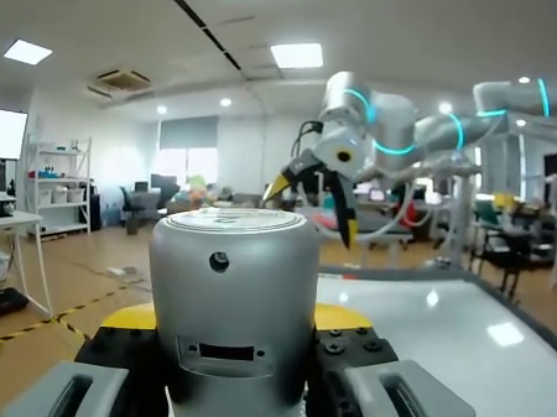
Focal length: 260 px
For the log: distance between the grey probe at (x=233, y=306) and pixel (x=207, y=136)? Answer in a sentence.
Measured in 3D, the distance from the grey probe at (x=233, y=306) to pixel (x=207, y=136) is 536.9 centimetres.

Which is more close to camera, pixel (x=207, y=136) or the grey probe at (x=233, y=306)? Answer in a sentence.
Comparing pixel (x=207, y=136) and the grey probe at (x=233, y=306), the smaller distance from the camera belongs to the grey probe at (x=233, y=306).

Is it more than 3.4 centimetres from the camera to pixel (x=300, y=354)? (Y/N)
Y

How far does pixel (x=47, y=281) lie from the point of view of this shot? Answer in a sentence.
In camera coordinates, pixel (x=47, y=281) has a depth of 168.8 centimetres.

